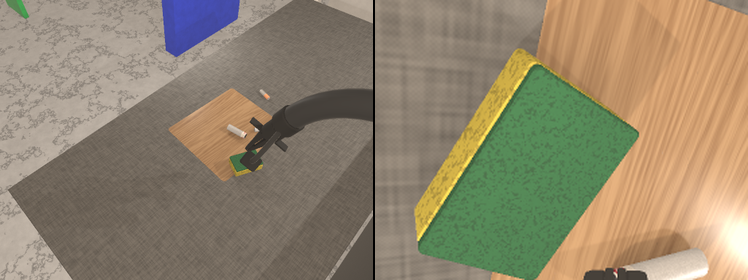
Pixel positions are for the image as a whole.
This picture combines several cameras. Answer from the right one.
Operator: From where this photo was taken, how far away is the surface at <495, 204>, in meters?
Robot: Roughly 0.169 meters.
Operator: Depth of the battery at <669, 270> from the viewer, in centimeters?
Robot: Maybe 25.3 centimeters.
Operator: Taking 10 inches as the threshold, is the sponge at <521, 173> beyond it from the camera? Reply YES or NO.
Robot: NO
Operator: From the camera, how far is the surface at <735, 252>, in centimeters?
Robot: It's roughly 30.2 centimeters from the lens.
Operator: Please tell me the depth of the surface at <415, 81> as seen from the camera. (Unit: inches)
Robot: Looks like 6.8 inches.
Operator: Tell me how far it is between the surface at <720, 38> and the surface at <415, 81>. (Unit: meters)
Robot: Straight line: 0.153 meters.
